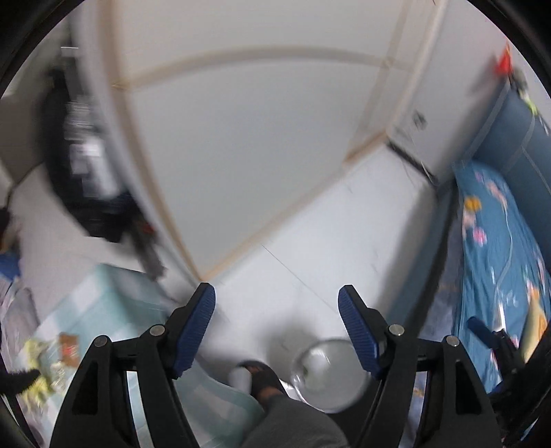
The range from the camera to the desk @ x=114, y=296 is 265 millimetres.
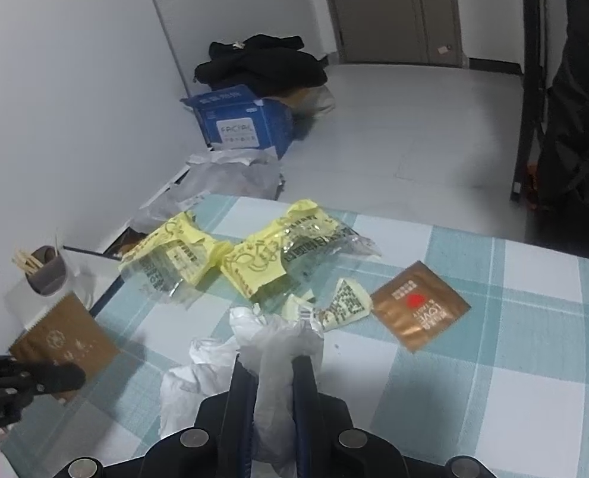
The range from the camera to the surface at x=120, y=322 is 316 millimetres.
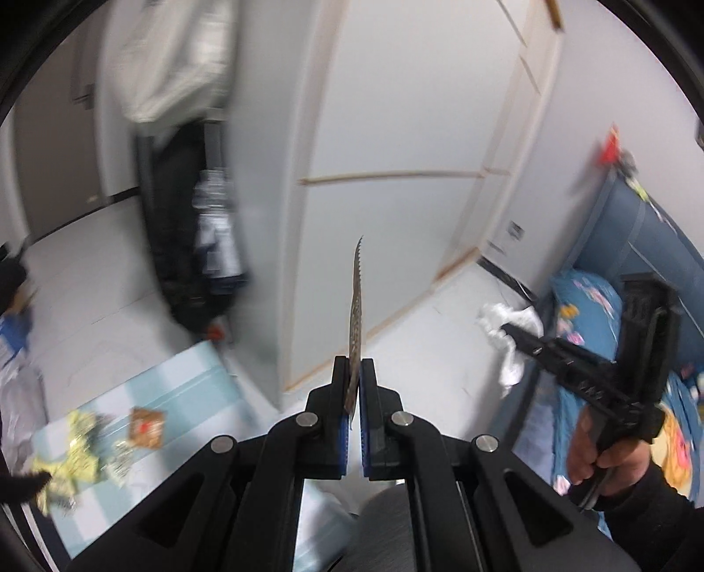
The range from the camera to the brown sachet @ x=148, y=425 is 279 millimetres.
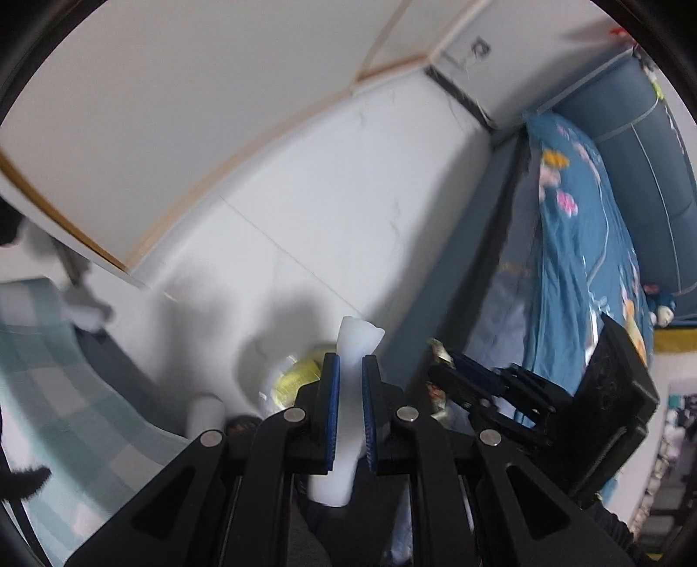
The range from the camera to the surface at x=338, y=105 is 691 millimetres.
